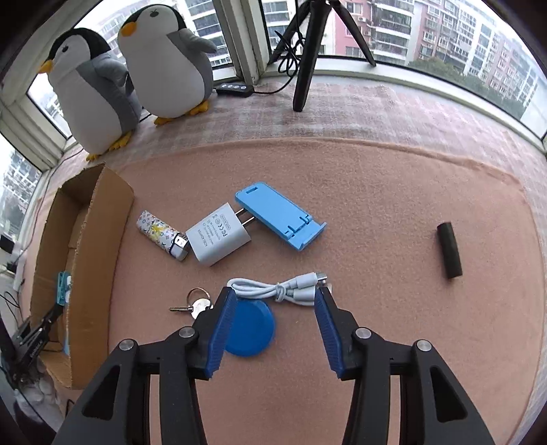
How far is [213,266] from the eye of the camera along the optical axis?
7.20 inches

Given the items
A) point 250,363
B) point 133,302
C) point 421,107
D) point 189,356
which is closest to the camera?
point 189,356

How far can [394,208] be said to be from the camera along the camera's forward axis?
6.96 inches

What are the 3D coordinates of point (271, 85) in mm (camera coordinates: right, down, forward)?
(-5, -242, 273)

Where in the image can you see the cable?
[277, 289]

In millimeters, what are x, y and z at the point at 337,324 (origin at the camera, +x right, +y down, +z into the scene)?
(27, 37, 83)

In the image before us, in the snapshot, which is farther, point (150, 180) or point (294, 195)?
point (150, 180)

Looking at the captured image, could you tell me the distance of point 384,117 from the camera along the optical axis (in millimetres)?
224

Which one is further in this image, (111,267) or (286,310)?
(111,267)

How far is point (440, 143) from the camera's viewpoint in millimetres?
199

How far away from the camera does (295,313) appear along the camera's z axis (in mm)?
159

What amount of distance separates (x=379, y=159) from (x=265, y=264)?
0.165 meters

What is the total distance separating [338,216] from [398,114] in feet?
0.663

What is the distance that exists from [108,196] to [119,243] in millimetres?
58

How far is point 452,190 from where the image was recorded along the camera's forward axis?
17.3 cm

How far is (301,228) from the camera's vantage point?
170 millimetres

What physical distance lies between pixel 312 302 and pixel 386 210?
0.108m

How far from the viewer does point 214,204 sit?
206 mm
